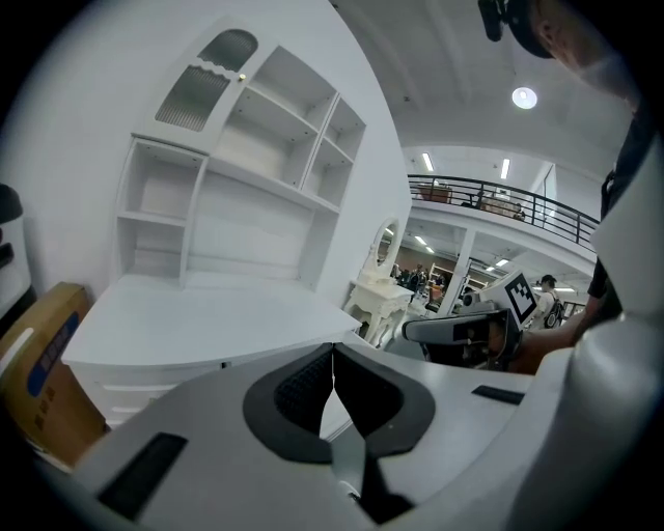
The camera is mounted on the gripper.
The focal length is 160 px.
[request] Estimate the distance between the camera and the spot at pixel (237, 318). A rough figure will do. Spell it out.
[reply] Four hundred sixty-five millimetres.
[request] Estimate how far the spot at pixel (238, 140) lies from the spot at pixel (237, 318) in the physical scene. A rough figure will do. Spell it out.
[reply] Eight hundred twenty-two millimetres.
[request] The spot at pixel (264, 133) and the spot at pixel (459, 161): which of them is farther from the lens?
[reply] The spot at pixel (459, 161).
[request] Give me the depth of the spot at pixel (331, 330). A rough figure will do. Spell it out.
[reply] Six hundred sixteen millimetres.
[request] Along the viewing direction, how far away is the spot at pixel (238, 140)? A rough figure will do. Spell it out.
[reply] Five hundred eighty-one millimetres.
[request] Tell me which of the spot at pixel (369, 177) and the spot at pixel (406, 142) sits nearer to the lens.
[reply] The spot at pixel (369, 177).
